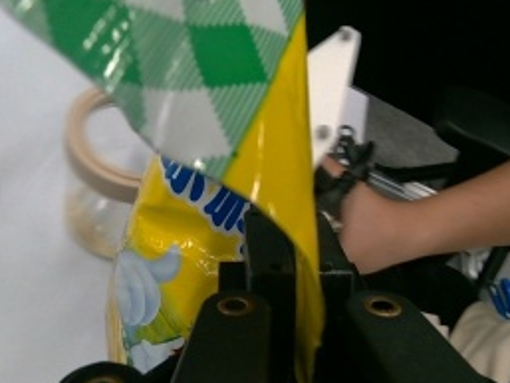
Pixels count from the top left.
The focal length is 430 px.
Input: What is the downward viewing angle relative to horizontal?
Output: approx. 48°
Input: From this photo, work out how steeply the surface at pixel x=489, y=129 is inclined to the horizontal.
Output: approx. 6°
